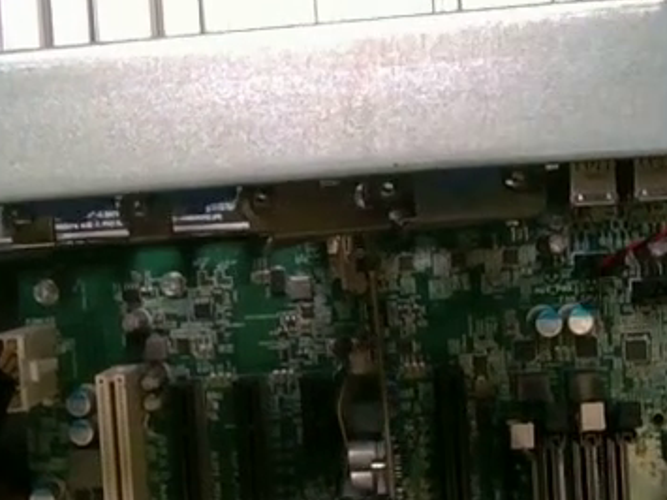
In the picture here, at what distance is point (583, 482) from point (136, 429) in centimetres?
13.8

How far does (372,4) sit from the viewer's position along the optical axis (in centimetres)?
24.6

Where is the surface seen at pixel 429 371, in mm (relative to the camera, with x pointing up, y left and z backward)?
(-38, -30, -231)

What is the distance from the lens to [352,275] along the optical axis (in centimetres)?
22.6

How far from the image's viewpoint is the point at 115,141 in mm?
80

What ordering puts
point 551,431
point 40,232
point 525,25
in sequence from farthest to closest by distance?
point 551,431
point 40,232
point 525,25

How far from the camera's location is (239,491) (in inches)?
9.23

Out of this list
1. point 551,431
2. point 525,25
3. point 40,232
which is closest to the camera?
point 525,25

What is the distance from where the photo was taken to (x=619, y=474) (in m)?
0.225

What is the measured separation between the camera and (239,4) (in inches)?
9.62

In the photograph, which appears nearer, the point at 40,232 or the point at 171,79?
the point at 171,79

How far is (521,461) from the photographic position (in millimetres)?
224

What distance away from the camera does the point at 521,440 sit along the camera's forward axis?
0.210 meters

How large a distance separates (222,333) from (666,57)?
178 mm

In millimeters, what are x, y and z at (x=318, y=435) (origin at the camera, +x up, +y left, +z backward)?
(-58, 5, -231)

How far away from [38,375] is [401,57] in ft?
0.587

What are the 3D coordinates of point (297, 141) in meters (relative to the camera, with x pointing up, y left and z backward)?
(0.012, 0.004, -0.079)

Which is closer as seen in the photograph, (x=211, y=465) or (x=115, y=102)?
(x=115, y=102)

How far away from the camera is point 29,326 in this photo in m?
0.235

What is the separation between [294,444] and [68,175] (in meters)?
0.169

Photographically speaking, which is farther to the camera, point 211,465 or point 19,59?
point 211,465
